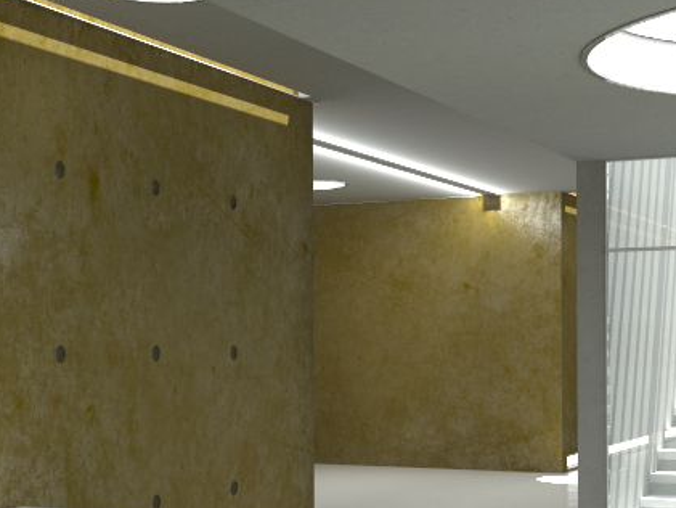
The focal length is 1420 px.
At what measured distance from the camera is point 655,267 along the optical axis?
9375 millimetres

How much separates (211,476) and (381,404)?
8.78 meters

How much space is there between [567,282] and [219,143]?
28.4 feet

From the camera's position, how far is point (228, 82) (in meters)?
9.49

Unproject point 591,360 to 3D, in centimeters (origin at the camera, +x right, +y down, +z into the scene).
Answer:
(166, 71, 950)

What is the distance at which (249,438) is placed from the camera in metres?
9.60

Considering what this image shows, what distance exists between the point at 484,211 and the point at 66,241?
10.2 meters

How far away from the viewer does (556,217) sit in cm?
1701

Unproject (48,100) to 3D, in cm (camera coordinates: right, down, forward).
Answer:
(-155, -82, 760)

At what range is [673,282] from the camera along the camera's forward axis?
9.33 meters

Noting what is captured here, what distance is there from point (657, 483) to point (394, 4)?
5103mm

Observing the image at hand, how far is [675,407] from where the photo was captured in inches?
365

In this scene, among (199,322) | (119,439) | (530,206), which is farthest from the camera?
(530,206)

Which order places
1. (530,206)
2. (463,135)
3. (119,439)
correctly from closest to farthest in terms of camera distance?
(119,439) → (463,135) → (530,206)

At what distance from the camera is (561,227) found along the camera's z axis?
55.7 feet

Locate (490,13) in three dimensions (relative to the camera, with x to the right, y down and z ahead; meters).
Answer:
(0.55, -0.87, 5.33)

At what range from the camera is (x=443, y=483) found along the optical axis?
15.5 m

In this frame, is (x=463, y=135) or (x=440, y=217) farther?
(x=440, y=217)

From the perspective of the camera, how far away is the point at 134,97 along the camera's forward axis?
839 centimetres

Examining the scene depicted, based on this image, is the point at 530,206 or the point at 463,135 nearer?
the point at 463,135

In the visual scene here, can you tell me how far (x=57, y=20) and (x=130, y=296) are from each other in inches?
64.9

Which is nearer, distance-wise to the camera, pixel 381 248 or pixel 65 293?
pixel 65 293

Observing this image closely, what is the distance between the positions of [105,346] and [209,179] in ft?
5.36
